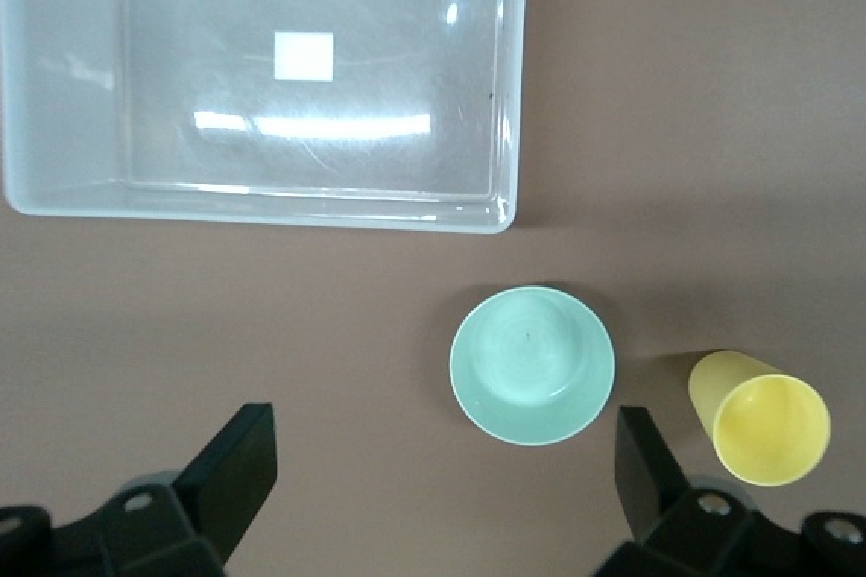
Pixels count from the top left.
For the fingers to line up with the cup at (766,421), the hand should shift twenty-two centimetres to the right.
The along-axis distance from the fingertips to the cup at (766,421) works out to twenty-seven centimetres.
